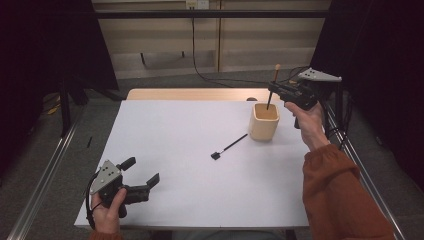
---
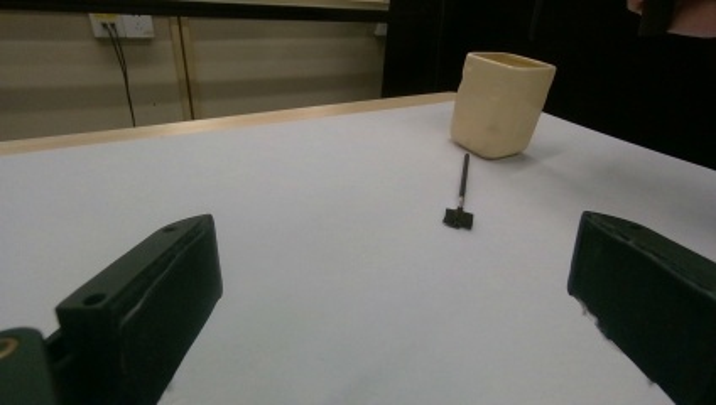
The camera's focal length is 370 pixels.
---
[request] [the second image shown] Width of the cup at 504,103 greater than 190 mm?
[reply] No
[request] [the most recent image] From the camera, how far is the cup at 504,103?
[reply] The camera sees the cup at 504,103 at a depth of 403 mm.
